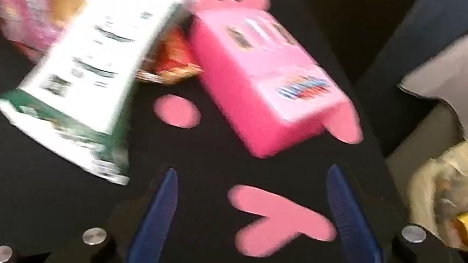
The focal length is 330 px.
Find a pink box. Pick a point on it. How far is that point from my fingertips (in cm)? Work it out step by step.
Where the fingertips would meet: at (249, 178), depth ≈ 13.1 cm
Pink box: at (273, 94), depth ≈ 21.1 cm
Forward = object depth - fingertip depth = 21.1 - 13.1 = 8.0 cm
Right of the fingertips ≈ 1.5 cm
Down from the fingertips ≈ -3.3 cm
Total distance = sqrt(forward^2 + right^2 + down^2) = sqrt(8.0^2 + 1.5^2 + (-3.3)^2) = 8.8 cm
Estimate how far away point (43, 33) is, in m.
0.192
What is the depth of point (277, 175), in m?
0.224
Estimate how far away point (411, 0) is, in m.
0.432
